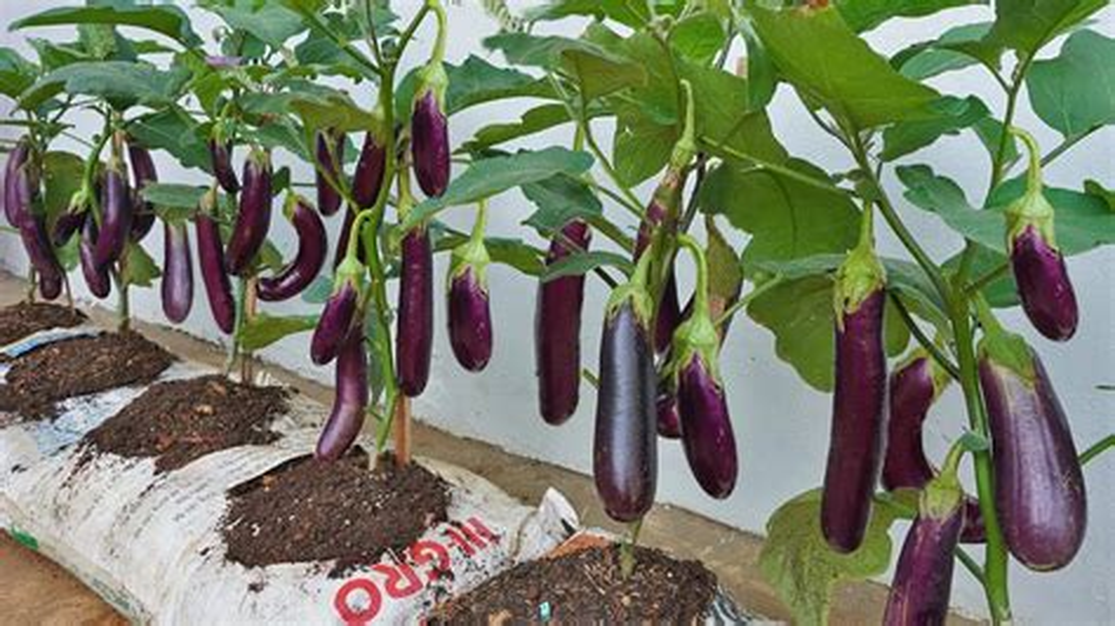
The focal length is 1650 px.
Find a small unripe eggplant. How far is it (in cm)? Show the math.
Position in the image: (855, 398)
Opposite edges: (845, 551), (869, 210)
Size in pixels = √((869 - 845)² + (551 - 210)²) = 342 px
Actual size ≈ 22.3 cm
Distance = focal length × actual size / size in pixels = 1650 × 22.3 / 342 = 107.6 cm
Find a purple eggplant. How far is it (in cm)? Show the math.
Position in the image: (1031, 455)
Opposite edges: (989, 314), (1057, 568)
Size in pixels = √((1057 - 989)² + (568 - 314)²) = 263 px
Actual size ≈ 16.4 cm
Distance = focal length × actual size / size in pixels = 1650 × 16.4 / 263 = 102.9 cm
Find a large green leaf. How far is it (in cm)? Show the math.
Position in the image: (782, 210)
Opposite edges: (702, 189), (857, 234)
Size in pixels = √((857 - 702)² + (234 - 189)²) = 161 px
Actual size ≈ 12.8 cm
Distance = focal length × actual size / size in pixels = 1650 × 12.8 / 161 = 131.2 cm
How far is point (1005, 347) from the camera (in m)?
1.071
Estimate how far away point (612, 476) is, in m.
1.153
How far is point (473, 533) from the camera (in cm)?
174.1
